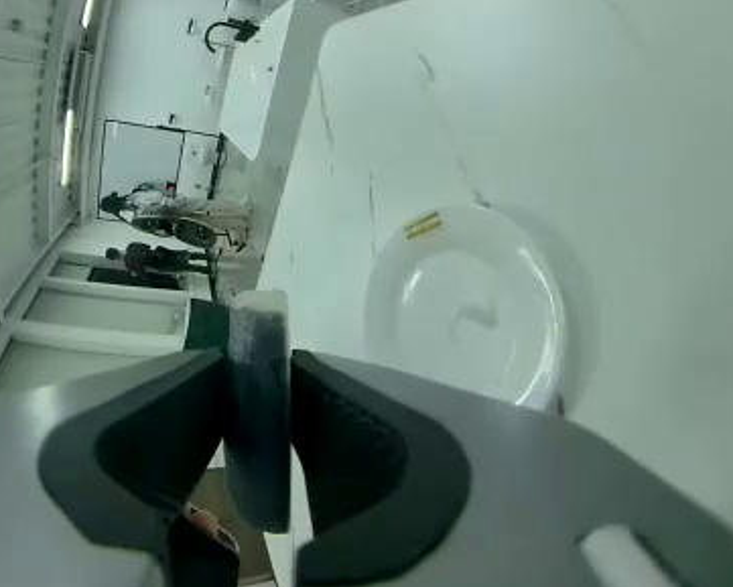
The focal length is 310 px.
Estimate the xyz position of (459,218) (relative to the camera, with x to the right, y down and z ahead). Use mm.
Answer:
(65, -48, 212)

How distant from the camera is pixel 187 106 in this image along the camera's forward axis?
3933 millimetres

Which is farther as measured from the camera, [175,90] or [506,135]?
[175,90]

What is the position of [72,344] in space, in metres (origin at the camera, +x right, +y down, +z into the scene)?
(-3.382, 0.885, 2.704)

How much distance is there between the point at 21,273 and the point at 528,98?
517.1 centimetres

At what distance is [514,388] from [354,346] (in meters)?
0.16

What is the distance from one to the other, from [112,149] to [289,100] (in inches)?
109.61

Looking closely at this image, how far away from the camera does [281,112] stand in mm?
1161

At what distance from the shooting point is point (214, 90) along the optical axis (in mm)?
4014

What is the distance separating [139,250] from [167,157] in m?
1.87

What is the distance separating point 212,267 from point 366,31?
508.2 cm

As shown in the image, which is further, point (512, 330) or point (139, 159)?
point (139, 159)

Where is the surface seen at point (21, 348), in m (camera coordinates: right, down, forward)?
(-3.878, 1.023, 2.282)

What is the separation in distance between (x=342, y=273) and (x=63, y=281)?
16.247 feet

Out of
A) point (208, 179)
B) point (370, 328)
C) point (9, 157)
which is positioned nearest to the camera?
point (370, 328)

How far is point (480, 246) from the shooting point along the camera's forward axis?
20.9 centimetres

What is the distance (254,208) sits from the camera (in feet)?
10.45

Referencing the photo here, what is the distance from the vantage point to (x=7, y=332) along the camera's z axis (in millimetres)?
2109

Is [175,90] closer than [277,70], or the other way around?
[277,70]

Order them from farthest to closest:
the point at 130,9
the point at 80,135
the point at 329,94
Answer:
the point at 80,135
the point at 130,9
the point at 329,94

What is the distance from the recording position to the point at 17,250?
2.40m

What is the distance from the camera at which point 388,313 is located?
280mm

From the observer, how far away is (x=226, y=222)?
3107 mm
